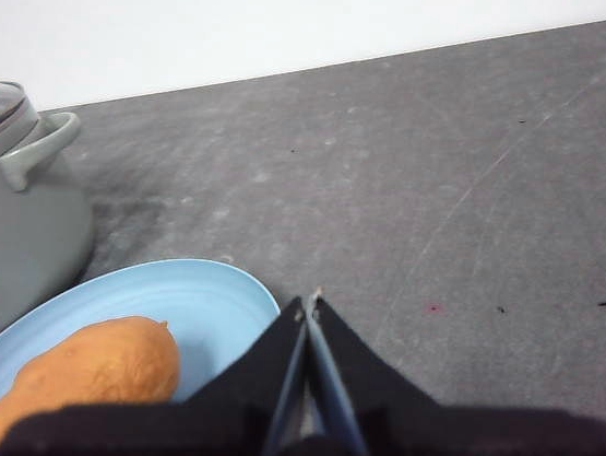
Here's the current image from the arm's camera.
> Can you estimate how far the potato located at [85, 373] is from the plate located at [195, 297], in mm? Just the number.
113
> How far from the surface at [138, 292] is the surface at [156, 209], in mm? Just the number.
140
> Pick the nearer of the surface at [413, 387] and the plate located at [195, 297].
surface at [413, 387]
> From where this photo was taken, how far away is the potato located at [85, 373], in mm? Just the number.
229
> depth of the surface at [138, 292]
Give it in mm. Just the number.
349
